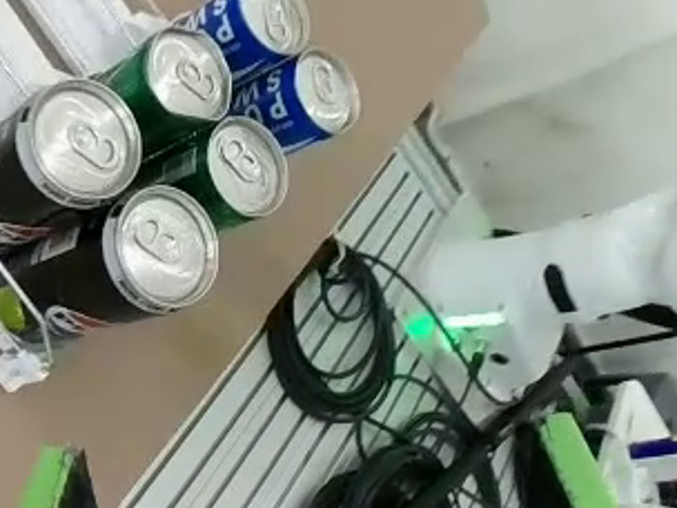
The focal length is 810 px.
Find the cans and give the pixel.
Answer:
(159, 170)

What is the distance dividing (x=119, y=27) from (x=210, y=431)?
13.96 inches

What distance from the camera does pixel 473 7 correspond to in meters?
0.880

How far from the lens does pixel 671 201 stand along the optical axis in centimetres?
77.0

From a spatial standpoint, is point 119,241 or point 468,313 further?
point 468,313

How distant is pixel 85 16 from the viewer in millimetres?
497

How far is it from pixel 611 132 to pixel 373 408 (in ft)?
4.335

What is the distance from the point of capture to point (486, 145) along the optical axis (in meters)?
2.094

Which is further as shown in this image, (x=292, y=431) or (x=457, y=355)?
(x=457, y=355)

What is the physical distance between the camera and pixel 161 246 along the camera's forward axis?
0.340m

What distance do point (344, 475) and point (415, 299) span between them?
22.0 centimetres

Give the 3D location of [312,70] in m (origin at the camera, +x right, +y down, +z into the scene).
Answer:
(-0.014, -0.103, 0.446)

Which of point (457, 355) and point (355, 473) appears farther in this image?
point (457, 355)

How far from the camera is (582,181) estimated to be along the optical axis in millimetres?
2010

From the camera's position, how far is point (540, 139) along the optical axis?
2.002m

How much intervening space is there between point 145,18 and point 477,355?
1.857 ft

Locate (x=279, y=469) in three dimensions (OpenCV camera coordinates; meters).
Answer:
(-0.055, 0.201, 0.737)

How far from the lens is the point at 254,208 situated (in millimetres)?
391
